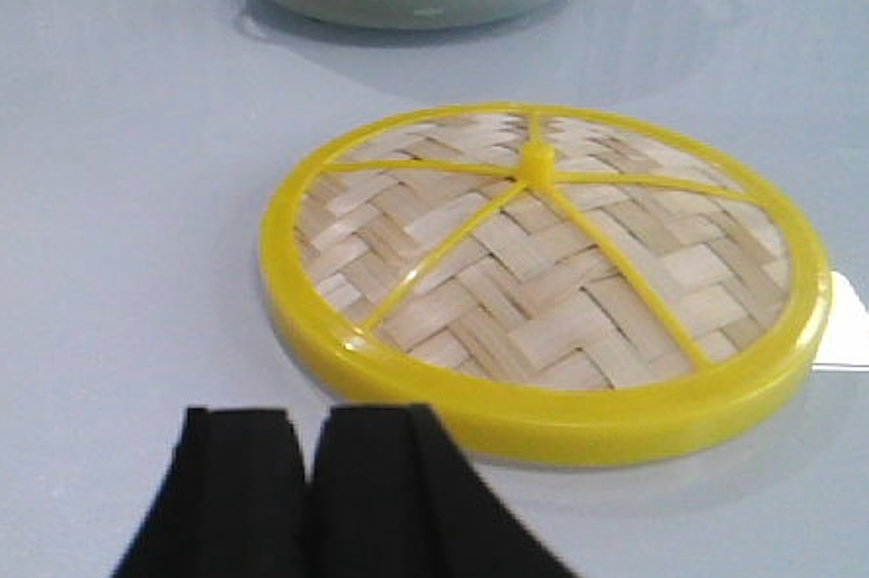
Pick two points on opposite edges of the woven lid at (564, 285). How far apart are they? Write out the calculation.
Actual size ≈ 20.4 cm
Endpoints: (263, 248), (825, 318)
Apparent size = √((825 − 263)² + (318 − 248)²) = 566 px
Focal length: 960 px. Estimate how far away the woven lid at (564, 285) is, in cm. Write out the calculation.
Depth = focal length × actual size / apparent size = 960 × 20.4 / 566 = 34.6 cm
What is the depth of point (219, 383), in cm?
34.7
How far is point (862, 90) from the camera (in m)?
0.527
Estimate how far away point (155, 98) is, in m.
0.544
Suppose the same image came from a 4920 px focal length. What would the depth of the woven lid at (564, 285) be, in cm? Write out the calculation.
Depth = focal length × actual size / apparent size = 4920 × 20.4 / 566 = 177.3 cm
